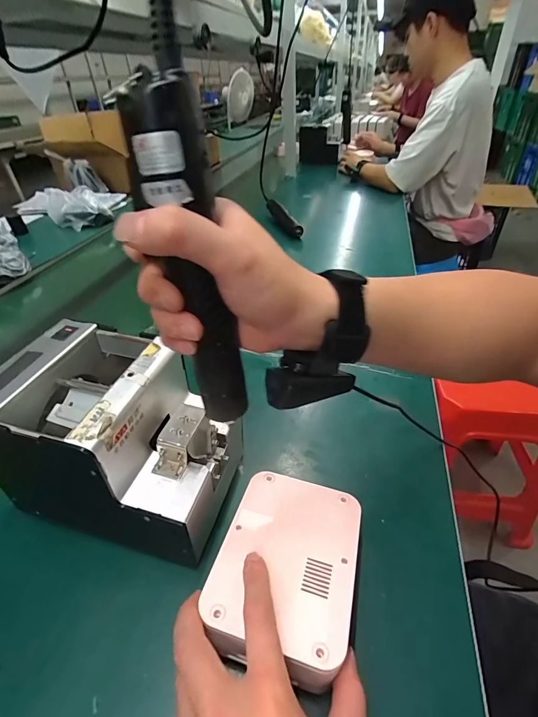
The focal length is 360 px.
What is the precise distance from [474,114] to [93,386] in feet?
4.23

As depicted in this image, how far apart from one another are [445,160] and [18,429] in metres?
1.31

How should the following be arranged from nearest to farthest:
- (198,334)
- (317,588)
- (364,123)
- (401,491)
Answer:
(198,334) < (317,588) < (401,491) < (364,123)

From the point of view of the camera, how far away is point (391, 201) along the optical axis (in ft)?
3.77

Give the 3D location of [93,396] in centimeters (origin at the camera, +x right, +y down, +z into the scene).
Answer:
(-14.4, 3.2, 29.2)

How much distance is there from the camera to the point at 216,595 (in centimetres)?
23.9

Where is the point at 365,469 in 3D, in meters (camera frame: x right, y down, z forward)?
(0.104, 0.120, 0.381)

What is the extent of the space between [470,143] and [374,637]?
4.298 ft

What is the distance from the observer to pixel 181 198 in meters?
0.17

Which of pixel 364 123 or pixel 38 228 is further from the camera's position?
pixel 364 123

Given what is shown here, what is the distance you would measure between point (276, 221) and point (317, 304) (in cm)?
80.8

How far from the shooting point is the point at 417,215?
136.9 cm

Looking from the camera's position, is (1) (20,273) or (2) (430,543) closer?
(2) (430,543)

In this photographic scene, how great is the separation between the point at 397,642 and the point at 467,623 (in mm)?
57

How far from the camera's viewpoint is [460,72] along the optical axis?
988 mm

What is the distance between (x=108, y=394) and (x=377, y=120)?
250.1 centimetres

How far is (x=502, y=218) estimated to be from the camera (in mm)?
2128

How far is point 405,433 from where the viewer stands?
1.354ft

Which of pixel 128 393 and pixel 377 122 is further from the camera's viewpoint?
pixel 377 122

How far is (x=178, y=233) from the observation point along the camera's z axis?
0.541 ft

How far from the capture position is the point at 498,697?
30.5 centimetres

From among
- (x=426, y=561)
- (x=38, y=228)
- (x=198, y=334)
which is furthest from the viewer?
(x=38, y=228)

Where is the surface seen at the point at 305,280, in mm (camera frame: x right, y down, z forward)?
(22, -47, 212)
